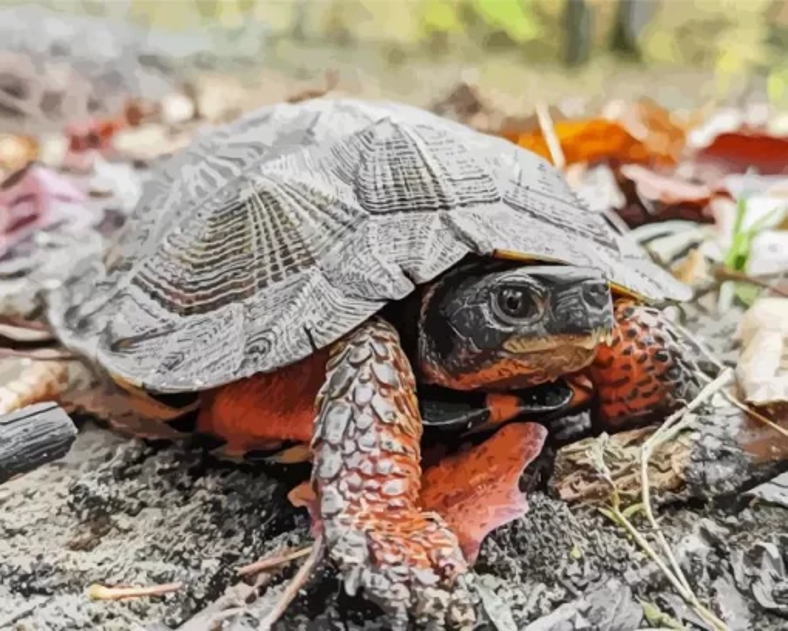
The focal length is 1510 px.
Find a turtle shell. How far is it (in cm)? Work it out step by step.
Position in the image: (317, 238)
Edges: (53, 299), (563, 183)
Size in the image = sqrt((563 - 53)**2 + (299 - 183)**2) = 523 px
Physical size ~ 12.5 cm
Distance from the camera = focal length * physical size / size in the image = 1510 * 12.5 / 523 = 36.1 cm
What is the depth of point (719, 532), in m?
0.327
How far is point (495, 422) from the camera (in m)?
0.343
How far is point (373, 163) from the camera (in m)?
0.360
